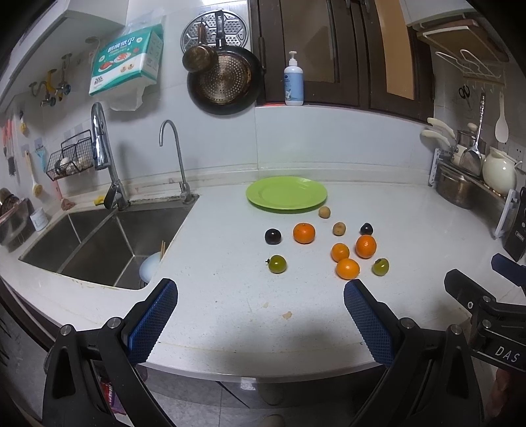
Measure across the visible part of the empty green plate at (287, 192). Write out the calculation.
Physical span ≈ 21.7 cm
Edge pixels: (245, 194), (327, 194)
Span in pixels = 327 - 245 = 82 px
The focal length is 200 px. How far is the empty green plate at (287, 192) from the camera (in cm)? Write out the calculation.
Depth = focal length * physical span / span in pixels = 200 * 21.7 / 82 = 52.9 cm
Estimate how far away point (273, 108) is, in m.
0.53
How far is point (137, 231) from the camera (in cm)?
61.8
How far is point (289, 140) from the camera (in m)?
0.59
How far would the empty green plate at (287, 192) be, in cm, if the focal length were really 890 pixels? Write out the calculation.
Depth = focal length * physical span / span in pixels = 890 * 21.7 / 82 = 235.5 cm
